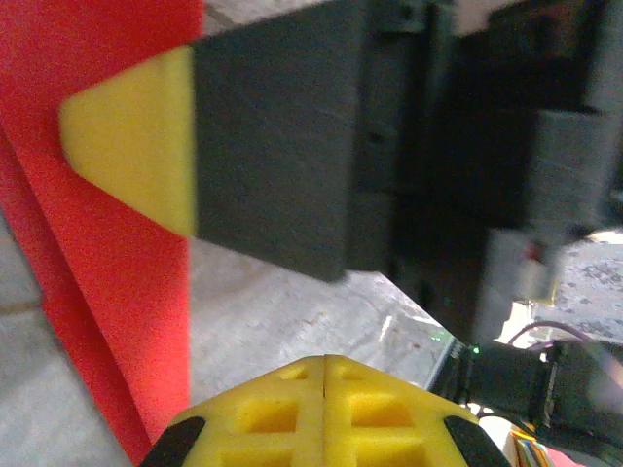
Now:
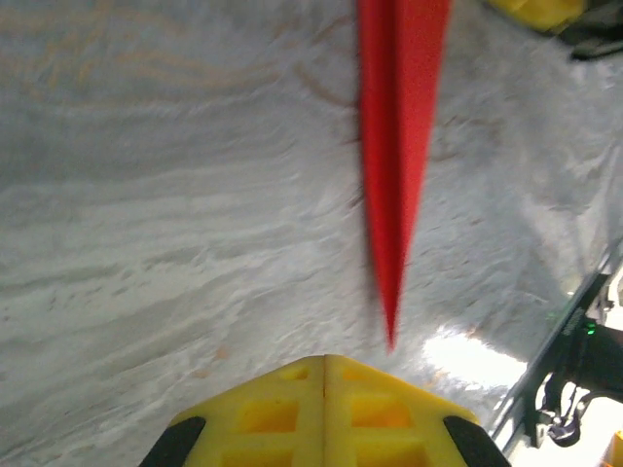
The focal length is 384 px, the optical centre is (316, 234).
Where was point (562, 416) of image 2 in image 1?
hidden
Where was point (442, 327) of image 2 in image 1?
hidden
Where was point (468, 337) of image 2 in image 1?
hidden
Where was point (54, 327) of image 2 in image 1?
out of view
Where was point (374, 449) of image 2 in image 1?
on the gripper
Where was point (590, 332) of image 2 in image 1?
[475, 353]
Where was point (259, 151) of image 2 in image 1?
out of view
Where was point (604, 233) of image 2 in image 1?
hidden
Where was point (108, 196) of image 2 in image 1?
out of view
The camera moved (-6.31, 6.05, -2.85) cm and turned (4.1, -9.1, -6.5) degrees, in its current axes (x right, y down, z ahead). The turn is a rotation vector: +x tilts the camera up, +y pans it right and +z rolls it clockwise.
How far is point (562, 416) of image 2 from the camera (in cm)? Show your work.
Match in image 1: hidden, so can't triangulate
Depth by eye ≈ 32.4 cm
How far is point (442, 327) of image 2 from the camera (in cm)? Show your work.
Match in image 1: hidden, so can't triangulate
Depth by eye ≈ 19.6 cm
